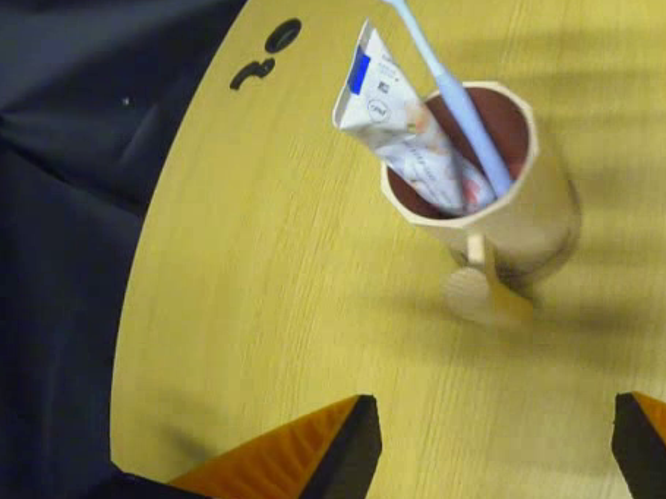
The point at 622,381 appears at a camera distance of 21.8 centimetres.
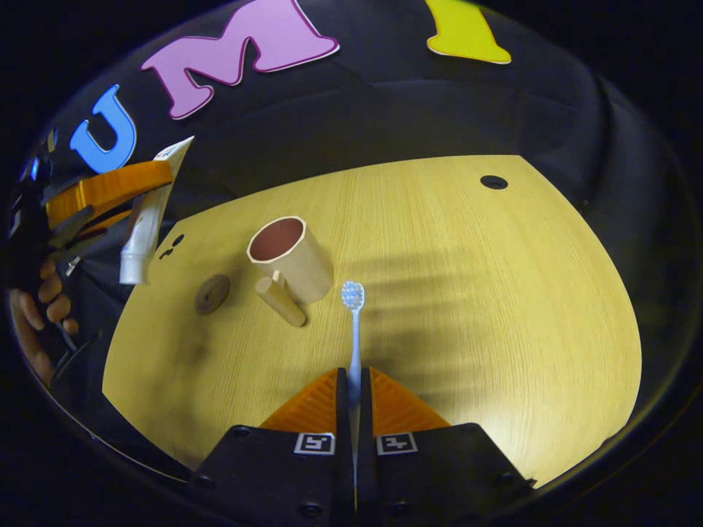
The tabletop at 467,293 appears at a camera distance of 24.8 centimetres.
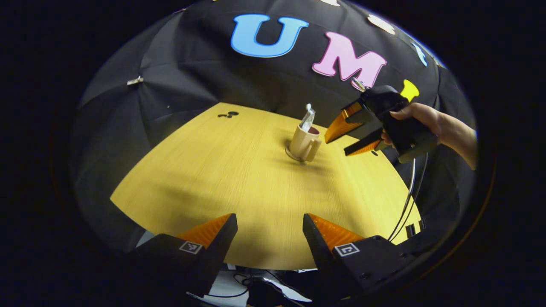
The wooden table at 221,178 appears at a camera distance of 31.1 centimetres.
